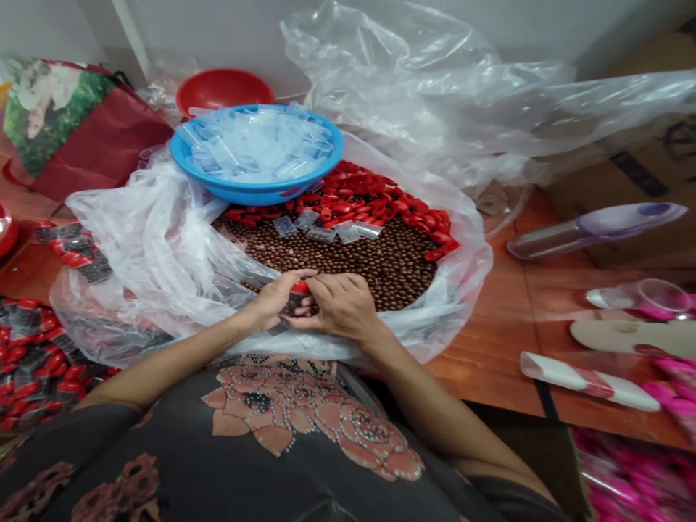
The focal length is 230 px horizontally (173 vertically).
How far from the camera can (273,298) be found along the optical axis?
27.5 centimetres

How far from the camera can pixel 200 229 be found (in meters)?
0.317

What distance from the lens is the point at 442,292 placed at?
0.480 meters

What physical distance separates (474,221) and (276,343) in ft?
1.252

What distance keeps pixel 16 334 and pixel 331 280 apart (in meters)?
0.596

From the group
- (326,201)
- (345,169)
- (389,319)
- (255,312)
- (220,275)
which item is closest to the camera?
(255,312)

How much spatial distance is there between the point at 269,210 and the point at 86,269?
0.400 m

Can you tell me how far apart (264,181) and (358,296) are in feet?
1.051

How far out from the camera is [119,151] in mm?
302

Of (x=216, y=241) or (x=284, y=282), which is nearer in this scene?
(x=284, y=282)

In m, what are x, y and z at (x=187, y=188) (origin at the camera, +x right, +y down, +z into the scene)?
(-0.274, -0.176, 0.338)

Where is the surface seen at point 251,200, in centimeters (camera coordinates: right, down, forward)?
(-18.2, -16.0, 41.7)

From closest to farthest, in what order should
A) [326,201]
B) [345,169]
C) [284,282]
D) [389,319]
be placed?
[284,282], [389,319], [326,201], [345,169]

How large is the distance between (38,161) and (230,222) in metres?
0.403

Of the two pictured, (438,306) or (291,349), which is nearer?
(291,349)

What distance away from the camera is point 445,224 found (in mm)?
552

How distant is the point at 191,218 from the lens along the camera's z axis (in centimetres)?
31.6

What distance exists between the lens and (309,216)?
0.494 metres

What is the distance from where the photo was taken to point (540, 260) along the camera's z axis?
665 millimetres

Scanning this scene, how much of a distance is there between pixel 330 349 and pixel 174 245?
318mm

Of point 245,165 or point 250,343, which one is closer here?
point 250,343

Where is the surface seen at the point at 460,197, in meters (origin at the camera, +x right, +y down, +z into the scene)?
(0.169, -0.139, 0.485)

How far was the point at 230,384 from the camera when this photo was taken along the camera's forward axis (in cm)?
18.7
